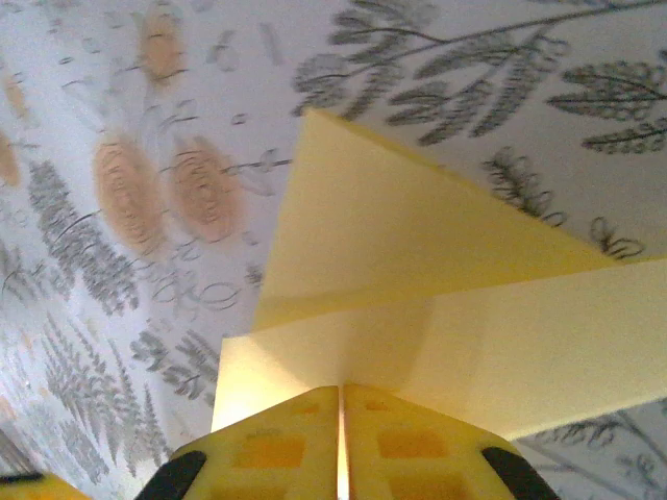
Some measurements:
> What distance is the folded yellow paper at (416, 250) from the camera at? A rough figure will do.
78 millimeters, roughly.
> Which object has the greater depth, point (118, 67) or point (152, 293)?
Looks like point (152, 293).
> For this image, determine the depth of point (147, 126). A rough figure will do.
118 millimeters or so.
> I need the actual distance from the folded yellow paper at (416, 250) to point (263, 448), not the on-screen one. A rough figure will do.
Close to 45 millimeters.
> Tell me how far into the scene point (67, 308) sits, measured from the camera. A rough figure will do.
Around 207 millimeters.
